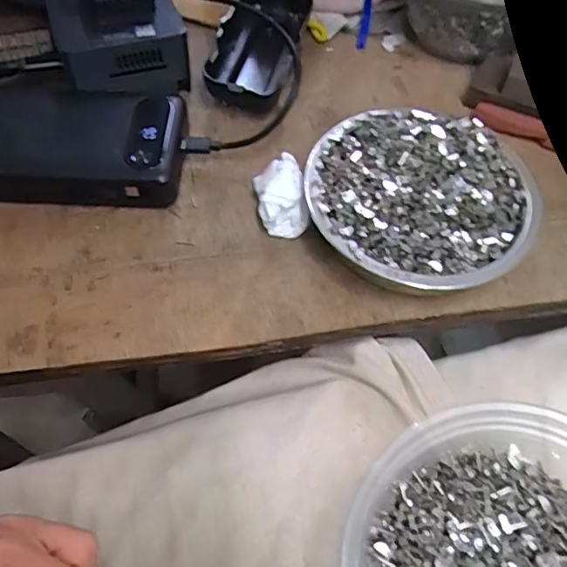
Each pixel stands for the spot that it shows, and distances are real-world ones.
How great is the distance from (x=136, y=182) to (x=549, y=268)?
22.8 centimetres

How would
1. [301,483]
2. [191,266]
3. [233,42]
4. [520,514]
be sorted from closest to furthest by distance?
[520,514]
[301,483]
[191,266]
[233,42]

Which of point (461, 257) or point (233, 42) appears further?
point (233, 42)

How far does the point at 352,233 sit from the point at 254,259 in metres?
0.06

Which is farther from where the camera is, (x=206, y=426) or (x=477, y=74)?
(x=477, y=74)

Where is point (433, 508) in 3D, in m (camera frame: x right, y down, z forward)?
(0.063, 0.094, 0.221)

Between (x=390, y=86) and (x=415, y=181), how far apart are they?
12.0 centimetres

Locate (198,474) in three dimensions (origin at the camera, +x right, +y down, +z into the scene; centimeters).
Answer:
(-4.1, 9.1, 25.1)

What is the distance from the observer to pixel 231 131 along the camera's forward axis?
33.3cm

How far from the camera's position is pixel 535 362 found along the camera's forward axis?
0.29m

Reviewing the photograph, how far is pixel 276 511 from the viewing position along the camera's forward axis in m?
0.24

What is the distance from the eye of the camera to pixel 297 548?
23.4cm

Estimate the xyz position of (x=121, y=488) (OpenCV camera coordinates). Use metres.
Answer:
(-0.076, 0.097, 0.249)

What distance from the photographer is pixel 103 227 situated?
0.952 feet

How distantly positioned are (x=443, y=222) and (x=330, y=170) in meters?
0.07

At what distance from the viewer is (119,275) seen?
0.28m

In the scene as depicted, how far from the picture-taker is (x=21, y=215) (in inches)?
11.60

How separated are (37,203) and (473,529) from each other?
0.27m

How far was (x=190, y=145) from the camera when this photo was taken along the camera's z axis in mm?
305

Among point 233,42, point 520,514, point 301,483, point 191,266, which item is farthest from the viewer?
point 233,42

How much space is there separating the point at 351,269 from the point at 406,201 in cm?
4.5

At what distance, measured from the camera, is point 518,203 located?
28.7cm

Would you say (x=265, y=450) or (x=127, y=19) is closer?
(x=265, y=450)
